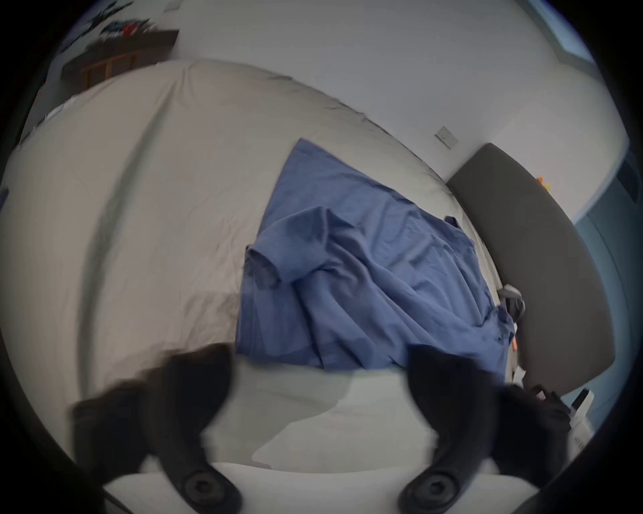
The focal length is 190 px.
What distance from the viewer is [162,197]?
131mm

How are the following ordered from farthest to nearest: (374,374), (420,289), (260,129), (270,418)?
(260,129) > (420,289) > (374,374) > (270,418)

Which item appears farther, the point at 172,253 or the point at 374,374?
the point at 374,374

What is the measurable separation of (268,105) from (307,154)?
0.241 meters

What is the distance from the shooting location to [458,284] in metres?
0.309

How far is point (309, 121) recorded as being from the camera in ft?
1.338

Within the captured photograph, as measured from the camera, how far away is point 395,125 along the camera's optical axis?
960mm

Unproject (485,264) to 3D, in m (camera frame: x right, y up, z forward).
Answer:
(0.672, -0.026, 0.597)

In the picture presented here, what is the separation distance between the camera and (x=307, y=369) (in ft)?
0.400

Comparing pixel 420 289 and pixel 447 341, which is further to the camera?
pixel 420 289

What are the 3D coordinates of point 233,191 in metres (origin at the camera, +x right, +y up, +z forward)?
(-0.092, 0.070, 0.179)

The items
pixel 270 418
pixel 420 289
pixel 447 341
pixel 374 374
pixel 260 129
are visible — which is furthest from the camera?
pixel 260 129

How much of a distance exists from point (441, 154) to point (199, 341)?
1533 millimetres

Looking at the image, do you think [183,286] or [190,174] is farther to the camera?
[190,174]

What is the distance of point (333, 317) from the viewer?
0.433ft

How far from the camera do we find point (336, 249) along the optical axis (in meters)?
0.178

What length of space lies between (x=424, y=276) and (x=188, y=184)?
0.324 m

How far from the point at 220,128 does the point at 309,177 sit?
169 mm

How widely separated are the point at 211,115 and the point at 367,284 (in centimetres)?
36.9

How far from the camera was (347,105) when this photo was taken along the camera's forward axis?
893mm

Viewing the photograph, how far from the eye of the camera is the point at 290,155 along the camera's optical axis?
267mm

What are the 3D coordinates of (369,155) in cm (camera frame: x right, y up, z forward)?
(13.1, 28.3, 46.7)

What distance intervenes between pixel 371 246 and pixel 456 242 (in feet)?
0.986
